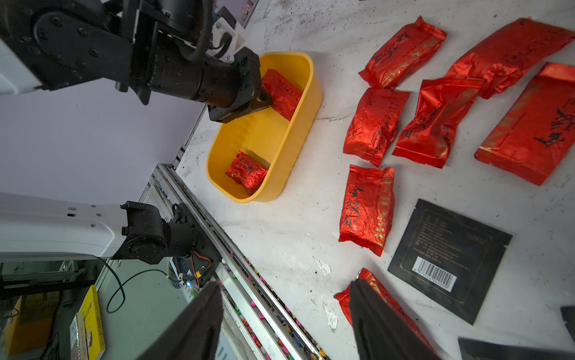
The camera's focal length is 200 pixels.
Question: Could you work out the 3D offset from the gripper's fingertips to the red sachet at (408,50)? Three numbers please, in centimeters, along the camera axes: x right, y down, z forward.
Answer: (16.4, -20.5, 17.1)

